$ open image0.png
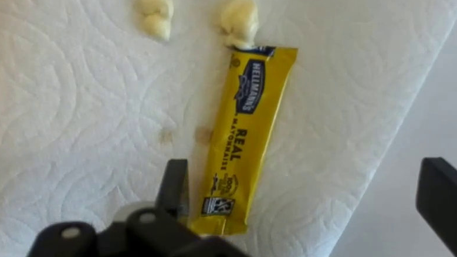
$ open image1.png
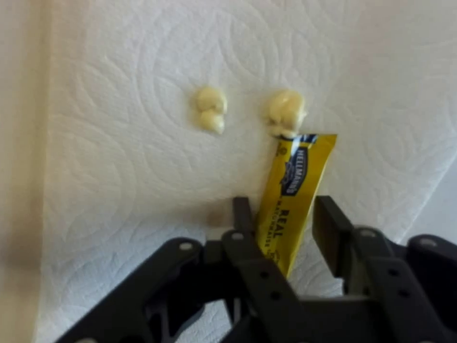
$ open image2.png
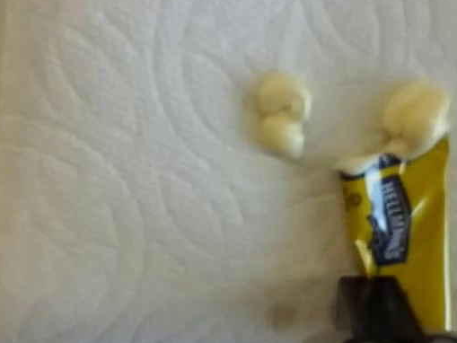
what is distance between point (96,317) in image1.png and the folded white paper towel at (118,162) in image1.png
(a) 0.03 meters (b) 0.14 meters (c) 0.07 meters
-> (c) 0.07 meters
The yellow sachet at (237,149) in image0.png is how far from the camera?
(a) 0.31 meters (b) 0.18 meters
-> (b) 0.18 meters
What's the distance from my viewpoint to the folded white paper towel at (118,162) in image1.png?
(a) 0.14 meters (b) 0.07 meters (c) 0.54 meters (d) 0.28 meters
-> (a) 0.14 meters
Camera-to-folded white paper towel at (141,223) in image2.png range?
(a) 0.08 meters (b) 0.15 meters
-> (b) 0.15 meters
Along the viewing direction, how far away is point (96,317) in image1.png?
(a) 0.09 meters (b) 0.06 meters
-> (a) 0.09 meters
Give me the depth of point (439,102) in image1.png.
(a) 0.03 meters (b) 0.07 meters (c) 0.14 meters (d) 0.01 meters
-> (c) 0.14 meters
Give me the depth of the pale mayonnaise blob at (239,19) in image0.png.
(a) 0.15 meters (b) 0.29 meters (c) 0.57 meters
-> (a) 0.15 meters
